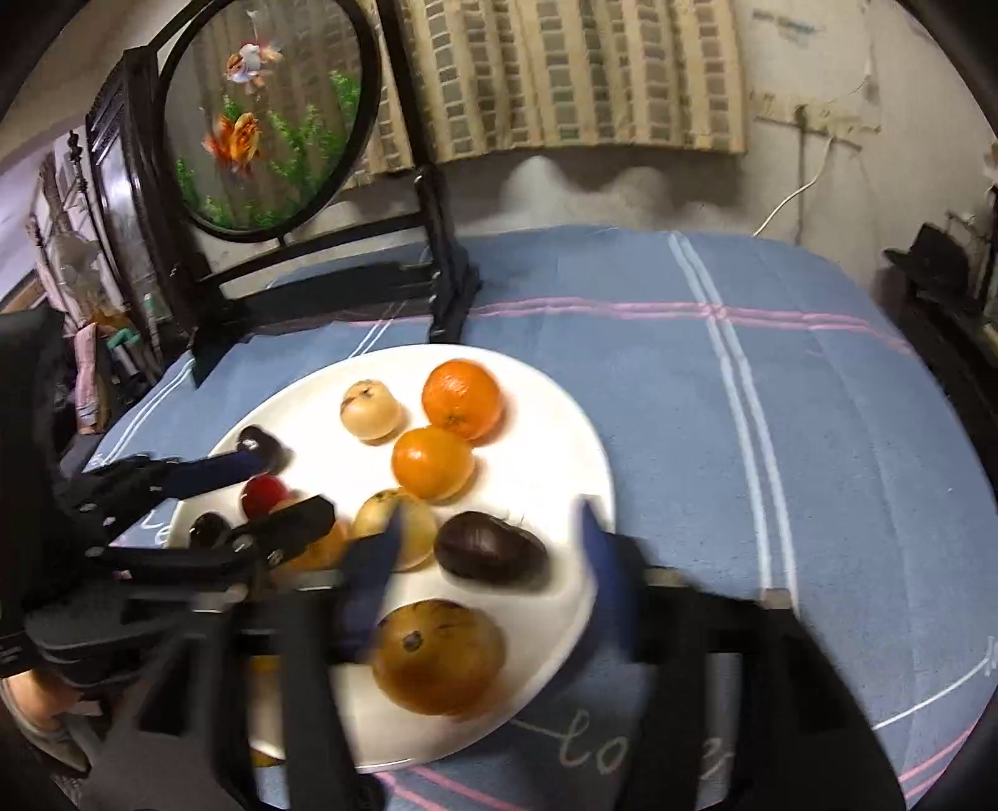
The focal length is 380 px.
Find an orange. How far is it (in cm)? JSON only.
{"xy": [462, 398], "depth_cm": 19.8}
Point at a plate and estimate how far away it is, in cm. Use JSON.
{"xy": [546, 457], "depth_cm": 19.4}
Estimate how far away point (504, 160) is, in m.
0.777
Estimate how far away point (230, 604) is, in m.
0.061
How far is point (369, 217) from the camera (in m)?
0.954
